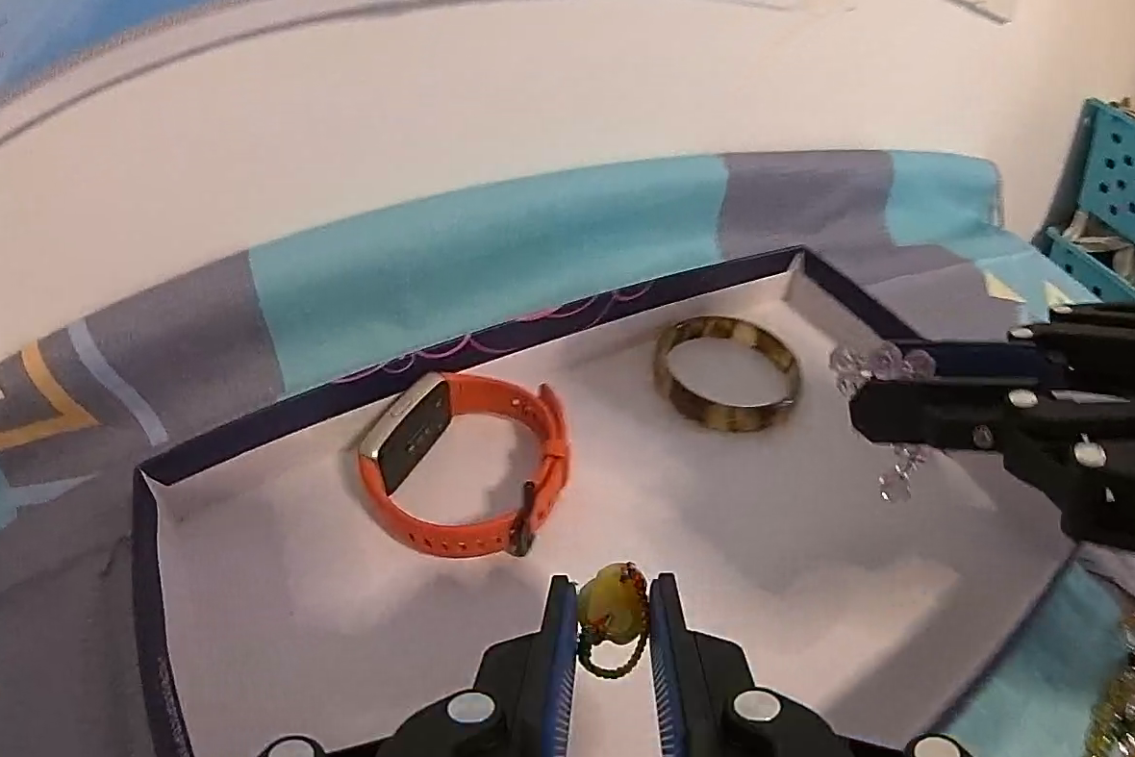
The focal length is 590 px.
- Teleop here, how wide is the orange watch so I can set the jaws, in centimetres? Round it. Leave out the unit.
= 7
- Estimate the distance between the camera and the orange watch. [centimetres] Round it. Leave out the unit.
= 18
